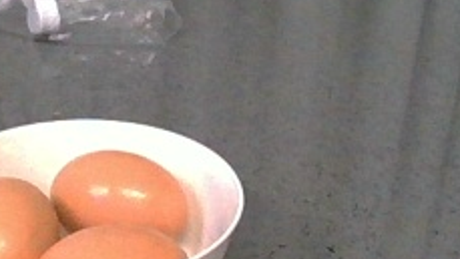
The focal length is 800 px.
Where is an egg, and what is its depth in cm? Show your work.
Position in the image: (101, 185)
Edge pixels: (51, 187), (185, 197)
Size in pixels = sqrt((185 - 51)^2 + (197 - 187)^2) = 134 px
True size: about 5.5 cm
Depth = focal length * true size / size in pixels = 800 * 5.5 / 134 = 32.8 cm
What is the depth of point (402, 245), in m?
0.351
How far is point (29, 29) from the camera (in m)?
0.581
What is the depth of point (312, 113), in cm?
47.5
